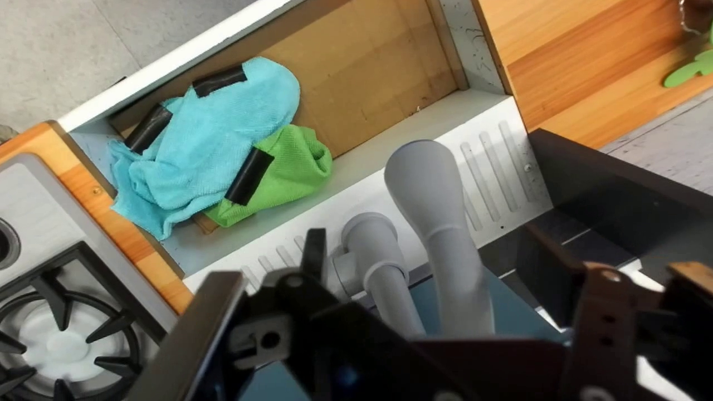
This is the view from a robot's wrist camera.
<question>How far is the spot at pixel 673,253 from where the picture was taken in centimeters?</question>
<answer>Roughly 24.4 cm.</answer>
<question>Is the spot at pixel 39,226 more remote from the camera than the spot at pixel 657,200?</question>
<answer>Yes.</answer>
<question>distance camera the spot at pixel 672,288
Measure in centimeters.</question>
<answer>Roughly 11.4 cm.</answer>
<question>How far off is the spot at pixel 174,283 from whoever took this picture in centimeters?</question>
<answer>Roughly 37.0 cm.</answer>
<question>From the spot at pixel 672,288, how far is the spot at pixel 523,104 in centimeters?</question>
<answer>Roughly 25.8 cm.</answer>
